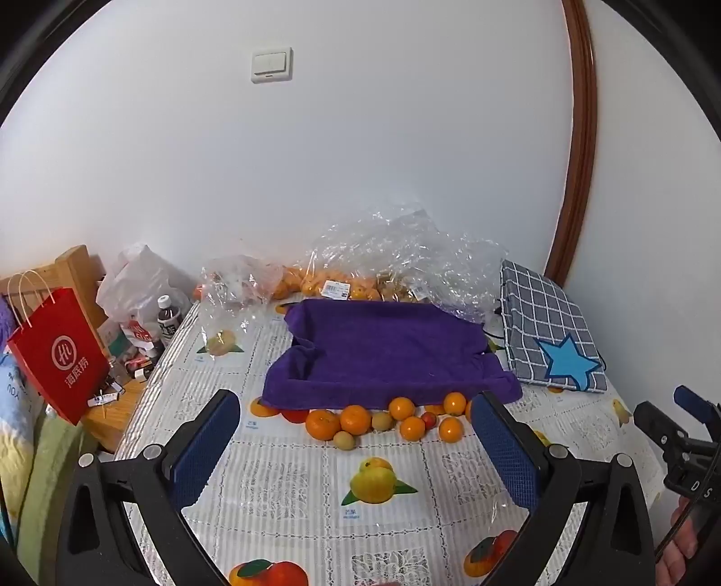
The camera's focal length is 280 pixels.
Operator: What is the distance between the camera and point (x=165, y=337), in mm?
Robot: 528mm
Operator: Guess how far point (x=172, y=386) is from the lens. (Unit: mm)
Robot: 363mm
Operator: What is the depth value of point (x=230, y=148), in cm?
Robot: 50.0cm
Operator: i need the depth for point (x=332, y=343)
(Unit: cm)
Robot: 47.4cm
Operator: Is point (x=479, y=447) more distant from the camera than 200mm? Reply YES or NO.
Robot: YES
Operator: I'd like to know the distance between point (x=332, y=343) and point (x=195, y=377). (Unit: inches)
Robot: 9.5in
